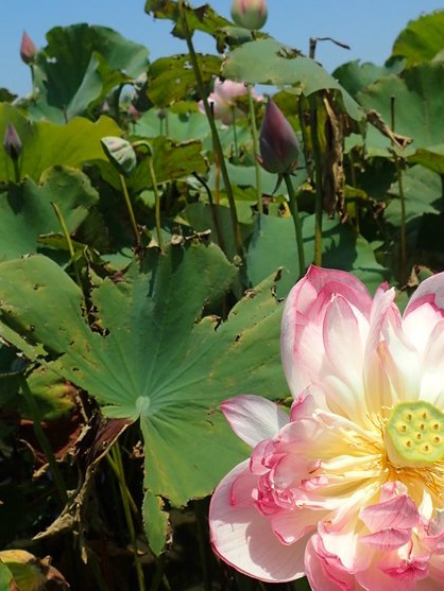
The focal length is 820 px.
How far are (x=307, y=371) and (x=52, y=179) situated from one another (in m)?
1.29

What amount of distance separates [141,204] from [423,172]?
737 mm

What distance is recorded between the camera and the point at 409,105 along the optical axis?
6.65 ft

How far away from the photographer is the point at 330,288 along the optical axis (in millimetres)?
634

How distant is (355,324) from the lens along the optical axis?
0.60 m

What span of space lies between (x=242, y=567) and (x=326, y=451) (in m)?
0.10

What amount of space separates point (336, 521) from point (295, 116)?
197cm

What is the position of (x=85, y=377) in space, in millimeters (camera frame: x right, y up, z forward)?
(-183, -110, 1108)

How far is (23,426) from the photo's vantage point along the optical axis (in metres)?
1.60

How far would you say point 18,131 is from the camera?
1.88m

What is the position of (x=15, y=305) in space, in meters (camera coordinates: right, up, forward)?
(-0.28, -0.01, 1.12)

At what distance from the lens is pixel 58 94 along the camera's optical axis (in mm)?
2896

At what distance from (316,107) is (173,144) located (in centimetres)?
67

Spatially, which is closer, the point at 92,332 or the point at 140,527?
the point at 92,332

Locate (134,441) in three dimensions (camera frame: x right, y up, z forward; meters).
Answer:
(-0.18, -0.31, 1.72)

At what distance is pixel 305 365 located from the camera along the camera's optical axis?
0.60 m

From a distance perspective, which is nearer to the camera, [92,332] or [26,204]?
[92,332]

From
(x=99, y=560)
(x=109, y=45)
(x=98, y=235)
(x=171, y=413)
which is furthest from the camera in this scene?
(x=109, y=45)

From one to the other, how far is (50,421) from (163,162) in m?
0.66

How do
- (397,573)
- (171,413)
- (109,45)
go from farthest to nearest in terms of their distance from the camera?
1. (109,45)
2. (171,413)
3. (397,573)

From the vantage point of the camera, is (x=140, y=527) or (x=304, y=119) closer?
(x=304, y=119)

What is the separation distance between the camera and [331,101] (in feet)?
3.98

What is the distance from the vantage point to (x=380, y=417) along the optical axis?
59cm
